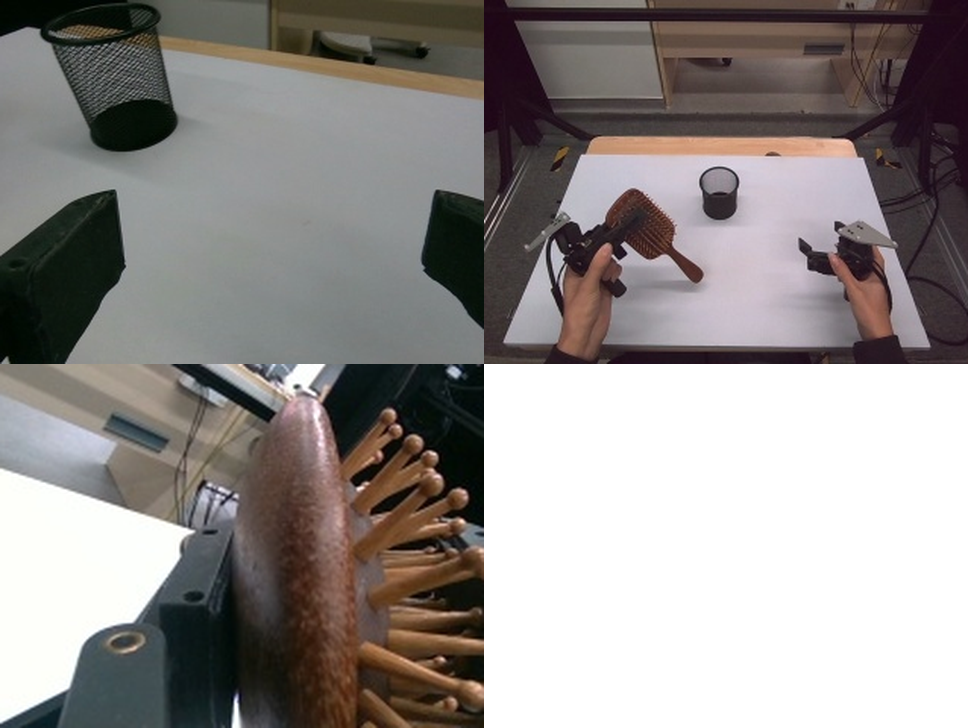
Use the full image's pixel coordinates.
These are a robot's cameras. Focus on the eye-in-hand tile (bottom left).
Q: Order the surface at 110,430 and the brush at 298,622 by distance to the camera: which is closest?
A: The brush at 298,622.
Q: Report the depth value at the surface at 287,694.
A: 7 cm.
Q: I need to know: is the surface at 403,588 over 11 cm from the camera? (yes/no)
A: No.
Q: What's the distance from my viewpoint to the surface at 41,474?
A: 186 cm.
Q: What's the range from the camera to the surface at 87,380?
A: 144 cm.
